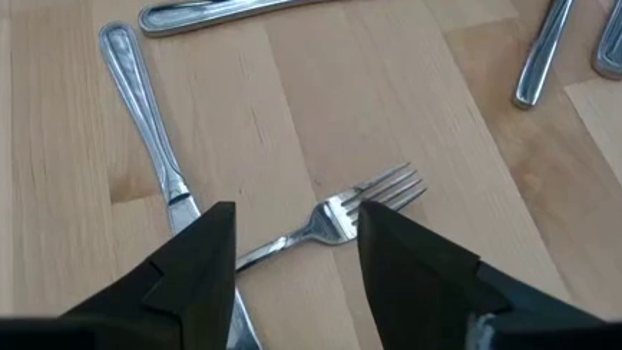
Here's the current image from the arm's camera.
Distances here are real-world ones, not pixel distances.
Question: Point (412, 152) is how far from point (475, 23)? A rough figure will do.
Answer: 9 centimeters

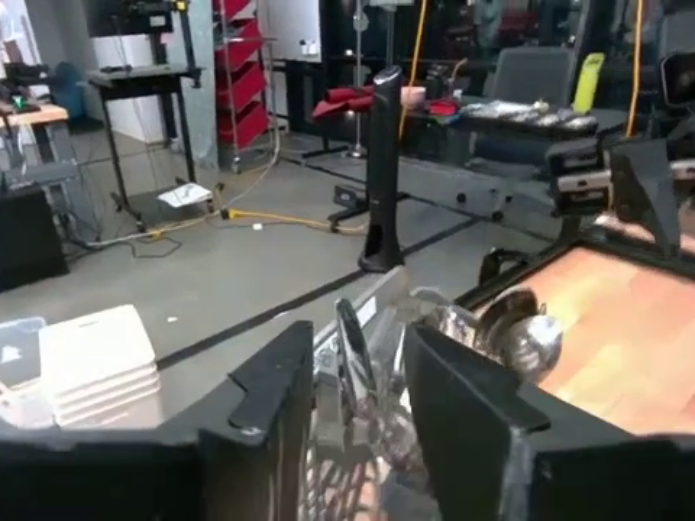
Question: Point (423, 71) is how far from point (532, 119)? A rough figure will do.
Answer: 98 centimeters

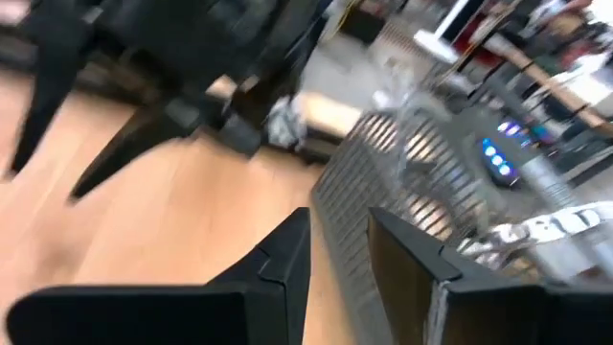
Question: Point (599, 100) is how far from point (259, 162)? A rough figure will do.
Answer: 321 centimeters

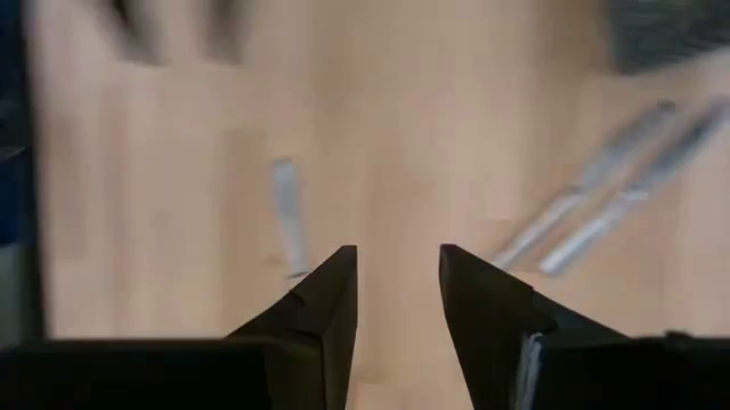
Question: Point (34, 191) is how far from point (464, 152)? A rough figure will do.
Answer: 43 centimeters

